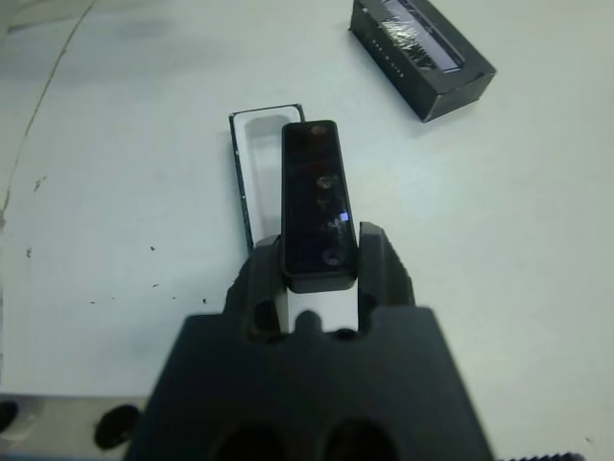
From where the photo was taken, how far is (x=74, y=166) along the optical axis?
7.53 inches

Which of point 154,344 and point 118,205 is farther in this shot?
point 118,205

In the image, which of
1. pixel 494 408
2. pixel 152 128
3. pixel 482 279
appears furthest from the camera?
pixel 152 128

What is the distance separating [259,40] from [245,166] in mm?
136

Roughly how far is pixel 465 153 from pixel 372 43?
11.3 centimetres

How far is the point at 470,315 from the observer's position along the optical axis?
17.0 cm

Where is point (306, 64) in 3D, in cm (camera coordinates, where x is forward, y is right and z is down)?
(22.7, -0.8, -14.5)

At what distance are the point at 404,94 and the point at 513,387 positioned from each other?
208 millimetres

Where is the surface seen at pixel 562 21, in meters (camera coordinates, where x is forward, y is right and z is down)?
(0.259, 0.236, -0.215)

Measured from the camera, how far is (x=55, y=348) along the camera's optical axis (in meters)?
0.16

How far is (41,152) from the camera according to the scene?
19.4 centimetres

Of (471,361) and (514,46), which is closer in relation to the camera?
(471,361)

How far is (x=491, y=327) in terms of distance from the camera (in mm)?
169

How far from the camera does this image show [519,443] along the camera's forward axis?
0.15m

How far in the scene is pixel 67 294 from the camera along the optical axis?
0.17 meters

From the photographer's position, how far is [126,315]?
0.16m

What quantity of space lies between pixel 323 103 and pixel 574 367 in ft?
0.78

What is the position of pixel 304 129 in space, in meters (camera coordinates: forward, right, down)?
(0.131, -0.006, -0.054)

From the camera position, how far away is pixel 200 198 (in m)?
0.19

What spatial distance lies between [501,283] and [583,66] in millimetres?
228

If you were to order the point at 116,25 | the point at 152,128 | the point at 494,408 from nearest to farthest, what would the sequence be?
the point at 494,408
the point at 152,128
the point at 116,25

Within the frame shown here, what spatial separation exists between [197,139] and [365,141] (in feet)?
0.39

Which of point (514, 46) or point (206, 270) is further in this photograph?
point (514, 46)
